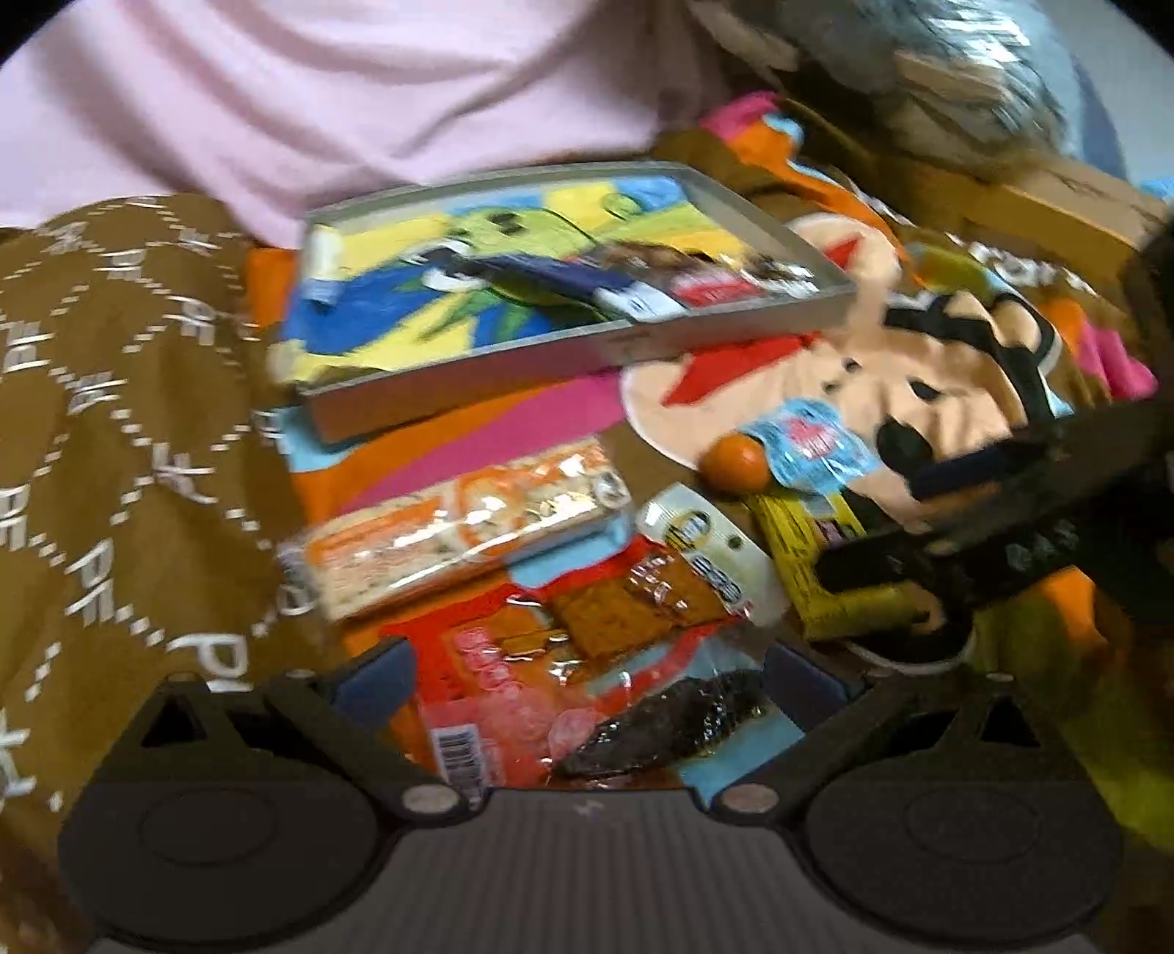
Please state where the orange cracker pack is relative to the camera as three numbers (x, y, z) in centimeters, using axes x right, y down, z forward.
[-4.7, 0.7, 19.2]

